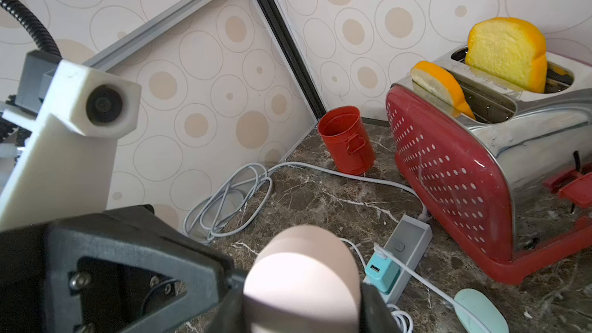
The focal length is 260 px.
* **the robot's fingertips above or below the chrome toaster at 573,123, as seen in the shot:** Below
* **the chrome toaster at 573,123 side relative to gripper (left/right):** Right
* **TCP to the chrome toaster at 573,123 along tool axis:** 16.3 cm
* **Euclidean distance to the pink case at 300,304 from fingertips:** 1.4 cm
